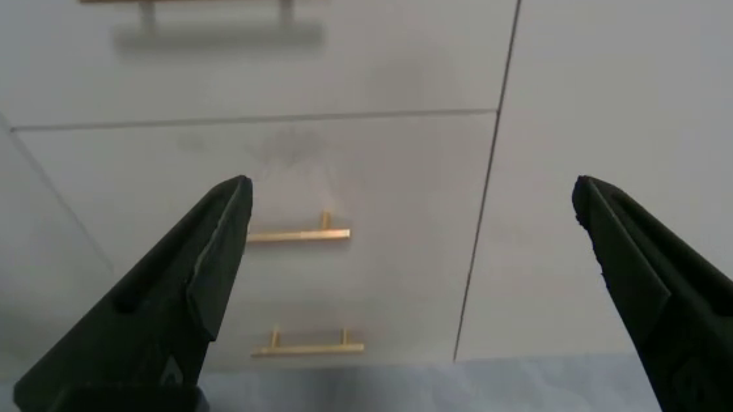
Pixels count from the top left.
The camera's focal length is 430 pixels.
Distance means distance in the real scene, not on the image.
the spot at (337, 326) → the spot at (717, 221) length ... 0.498 metres
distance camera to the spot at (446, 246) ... 0.490 metres
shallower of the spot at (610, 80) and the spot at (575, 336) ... the spot at (610, 80)
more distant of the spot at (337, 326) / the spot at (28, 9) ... the spot at (337, 326)
